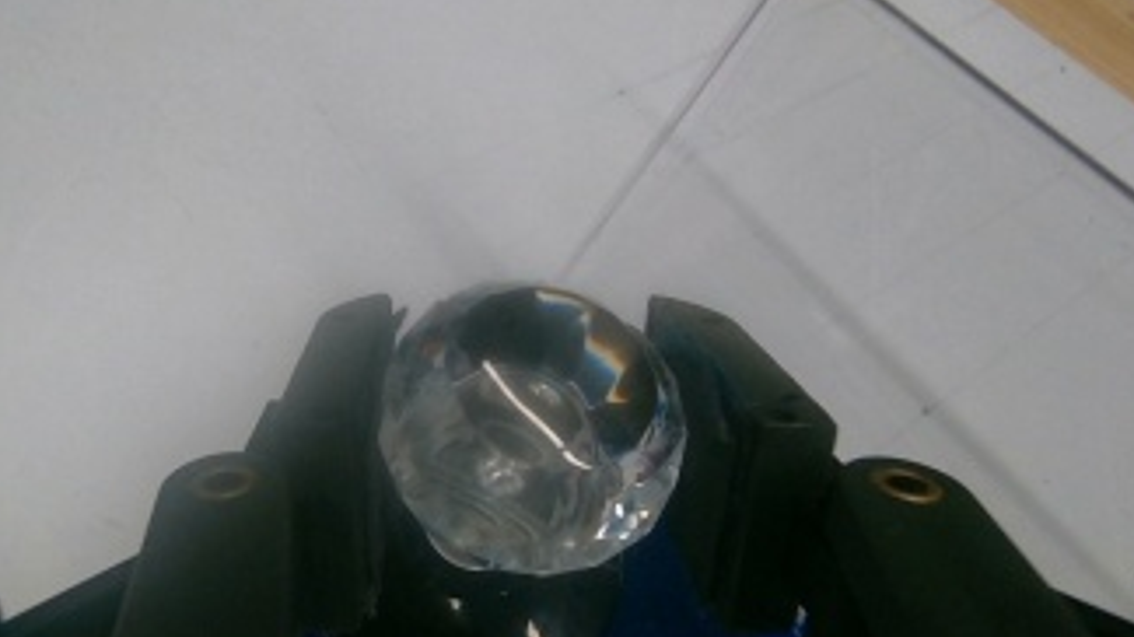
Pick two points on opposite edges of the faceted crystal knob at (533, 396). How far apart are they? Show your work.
True span ≈ 3.4 cm
Endpoints: (533, 288), (533, 572)
Apparent span = 572 − 288 = 284 px
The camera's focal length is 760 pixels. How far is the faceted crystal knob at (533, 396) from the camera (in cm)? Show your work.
Depth = focal length × true span / apparent span = 760 × 3.4 / 284 = 9.1 cm
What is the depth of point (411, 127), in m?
0.213
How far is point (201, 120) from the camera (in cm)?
20.7
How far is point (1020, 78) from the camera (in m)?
0.249
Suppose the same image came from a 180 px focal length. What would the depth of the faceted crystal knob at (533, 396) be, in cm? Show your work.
Depth = focal length × true span / apparent span = 180 × 3.4 / 284 = 2.2 cm
